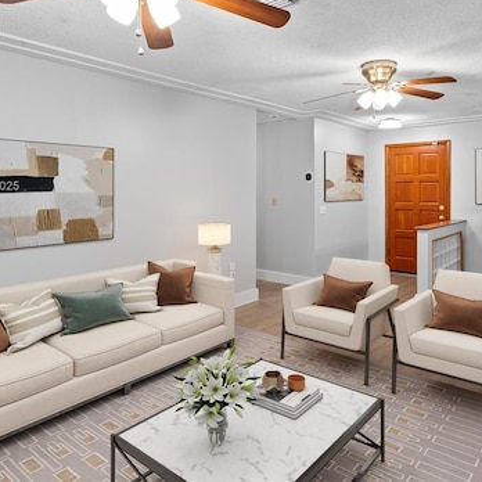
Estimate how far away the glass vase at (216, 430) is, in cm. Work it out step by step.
Opposite edges: (224, 412), (213, 448)
Actual size ≈ 17.2 cm
Apparent size = √((224 − 213)² + (448 − 412)²) = 38 px
Focal length ≈ 430 px
Depth = focal length × actual size / apparent size = 430 × 17.2 / 38 = 194.6 cm
